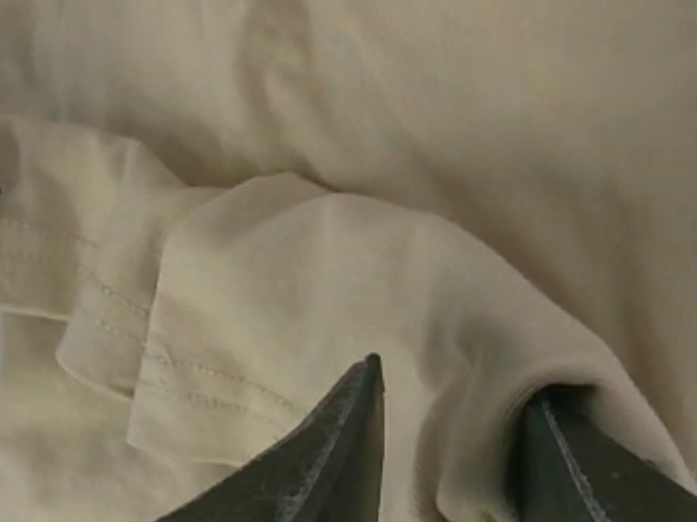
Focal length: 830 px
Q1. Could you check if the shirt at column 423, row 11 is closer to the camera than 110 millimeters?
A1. no

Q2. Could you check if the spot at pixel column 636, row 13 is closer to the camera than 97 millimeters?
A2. no

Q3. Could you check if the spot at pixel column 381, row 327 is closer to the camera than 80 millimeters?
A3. no

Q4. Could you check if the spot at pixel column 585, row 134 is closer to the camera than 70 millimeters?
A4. no

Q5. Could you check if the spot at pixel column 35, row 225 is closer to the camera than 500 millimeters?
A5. yes

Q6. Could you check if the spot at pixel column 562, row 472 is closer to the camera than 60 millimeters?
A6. no

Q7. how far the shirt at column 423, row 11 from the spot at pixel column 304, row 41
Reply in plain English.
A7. From the shirt at column 423, row 11 to the spot at pixel column 304, row 41 it is 33 millimeters.

